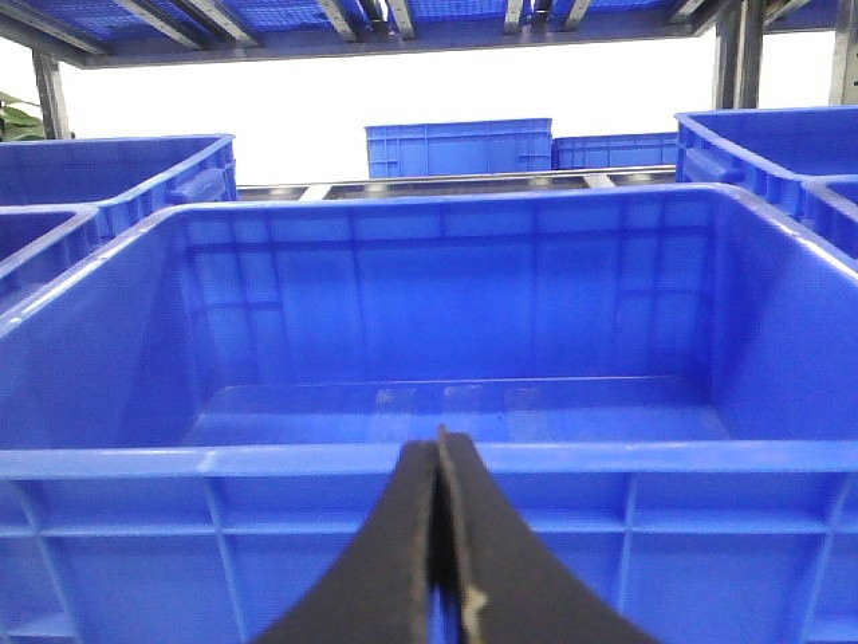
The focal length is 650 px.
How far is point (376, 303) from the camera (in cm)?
51.8
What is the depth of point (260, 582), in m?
0.232
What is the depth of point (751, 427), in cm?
43.0
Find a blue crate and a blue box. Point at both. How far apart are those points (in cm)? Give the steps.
Blue crate: at (480, 146), depth ≈ 144.1 cm
Blue box: at (618, 150), depth ≈ 168.0 cm
Difference across the image ≈ 37.1 cm
Depth difference = 168.0 - 144.1 = 23.9 cm
Distance = √(difference across the image² + depth difference²) = √(37.1² + 23.9²) = 44.1 cm
